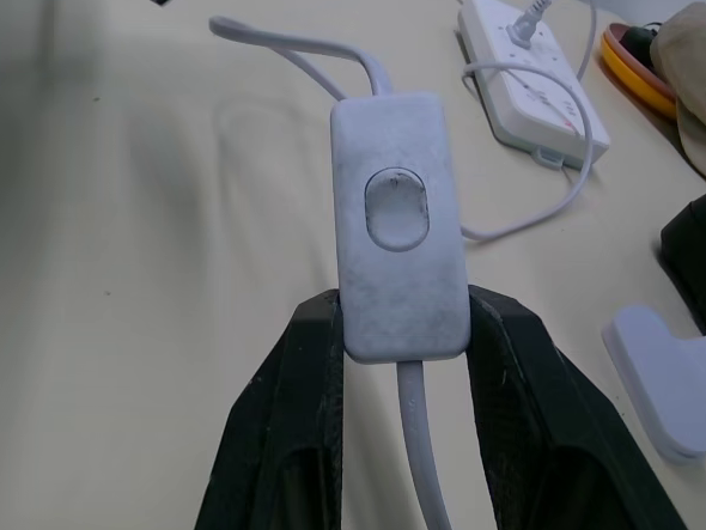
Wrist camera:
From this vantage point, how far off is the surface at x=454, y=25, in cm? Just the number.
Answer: 42.2
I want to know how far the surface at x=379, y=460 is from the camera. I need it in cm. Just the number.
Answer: 15.7
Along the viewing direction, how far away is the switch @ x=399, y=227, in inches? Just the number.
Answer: 3.5
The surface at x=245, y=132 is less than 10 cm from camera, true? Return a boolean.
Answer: False
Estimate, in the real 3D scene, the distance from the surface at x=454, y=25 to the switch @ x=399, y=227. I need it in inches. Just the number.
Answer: 15.8
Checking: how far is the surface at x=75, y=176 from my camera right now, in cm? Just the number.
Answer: 17.9
